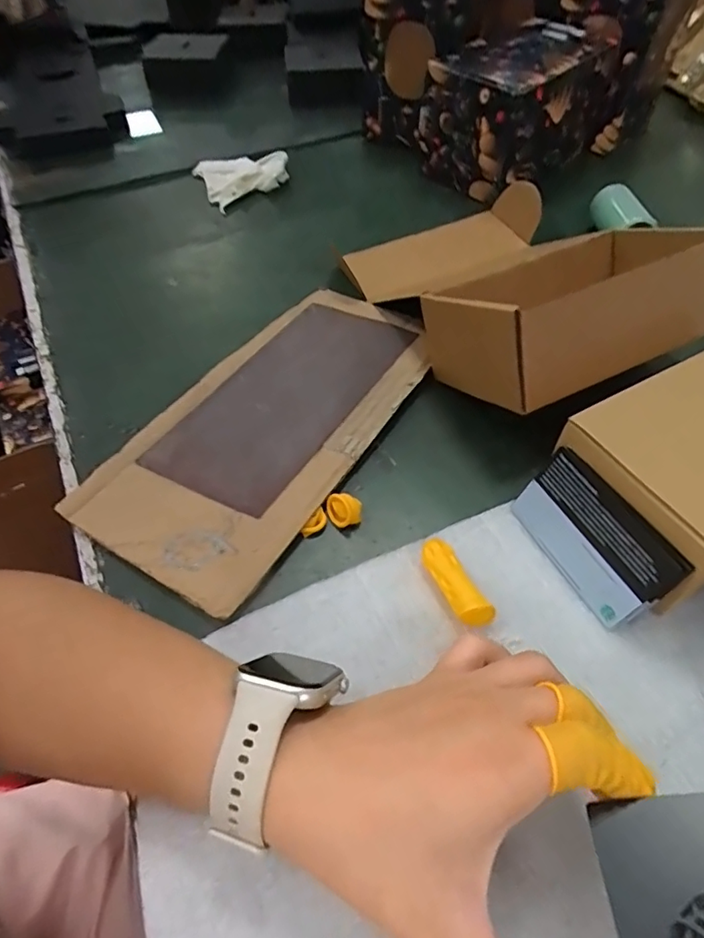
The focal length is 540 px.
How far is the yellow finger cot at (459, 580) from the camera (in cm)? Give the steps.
Endpoints: (425, 541), (486, 626)
Actual size ≈ 5.6 cm
Size in the image = √((486 − 425)² + (626 − 541)²) = 105 px
Distance from the camera = focal length × actual size ÷ size in the image = 540 × 5.6 ÷ 105 = 28.8 cm
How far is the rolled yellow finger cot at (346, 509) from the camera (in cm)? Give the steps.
Endpoints: (344, 492), (344, 529)
Actual size ≈ 2.2 cm
Size in the image = 529 − 492 = 37 px
Distance from the camera = focal length × actual size ÷ size in the image = 540 × 2.2 ÷ 37 = 32.1 cm
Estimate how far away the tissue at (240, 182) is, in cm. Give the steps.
Endpoints: (192, 173), (288, 160)
Actual size ≈ 10.3 cm
Size in the image = √((288 − 192)² + (173 − 160)²) = 97 px
Distance from the camera = focal length × actual size ÷ size in the image = 540 × 10.3 ÷ 97 = 57.3 cm
